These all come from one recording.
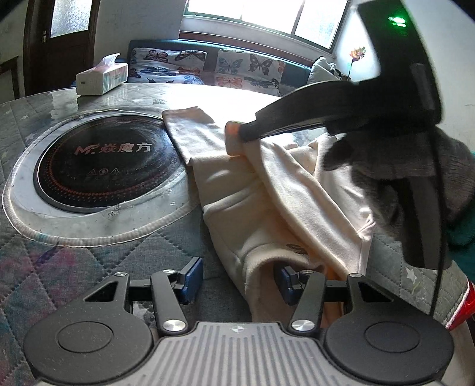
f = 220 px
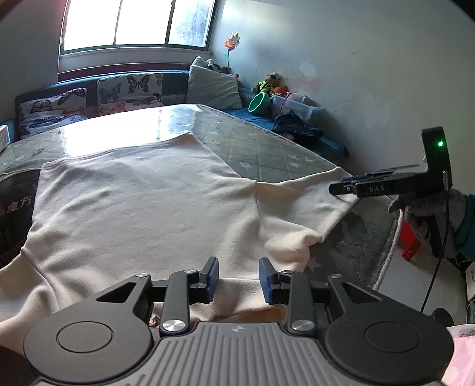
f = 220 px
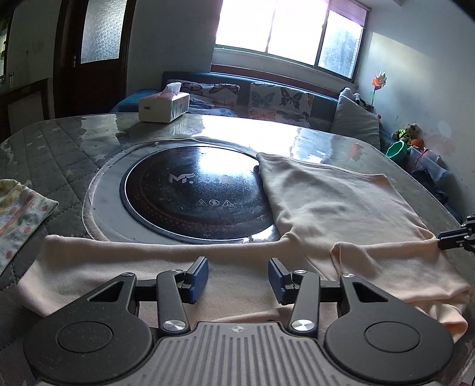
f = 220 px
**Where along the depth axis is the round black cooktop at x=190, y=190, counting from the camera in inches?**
Around 10.2 inches

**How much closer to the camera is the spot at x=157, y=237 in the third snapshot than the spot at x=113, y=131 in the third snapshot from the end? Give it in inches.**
3.7 inches

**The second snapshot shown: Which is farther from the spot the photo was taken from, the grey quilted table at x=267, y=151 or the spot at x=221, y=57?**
The spot at x=221, y=57

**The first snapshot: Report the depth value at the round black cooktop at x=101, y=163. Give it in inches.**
Around 9.1 inches

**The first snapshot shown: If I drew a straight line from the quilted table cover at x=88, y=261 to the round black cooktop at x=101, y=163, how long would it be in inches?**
Around 5.5 inches

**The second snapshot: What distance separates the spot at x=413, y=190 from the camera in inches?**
Around 8.1 inches

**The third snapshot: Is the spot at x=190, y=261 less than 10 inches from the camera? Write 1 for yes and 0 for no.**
1

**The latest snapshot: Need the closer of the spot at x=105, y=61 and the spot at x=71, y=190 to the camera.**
The spot at x=71, y=190

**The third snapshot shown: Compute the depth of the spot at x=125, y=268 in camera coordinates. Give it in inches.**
Around 5.8 inches

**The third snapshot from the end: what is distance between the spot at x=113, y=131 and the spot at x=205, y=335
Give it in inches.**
Around 13.1 inches

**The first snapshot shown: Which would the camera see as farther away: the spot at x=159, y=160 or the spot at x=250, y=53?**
The spot at x=250, y=53

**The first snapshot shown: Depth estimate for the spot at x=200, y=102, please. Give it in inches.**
Around 16.8 inches

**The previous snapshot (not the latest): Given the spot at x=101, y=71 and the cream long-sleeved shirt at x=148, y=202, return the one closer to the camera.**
The cream long-sleeved shirt at x=148, y=202

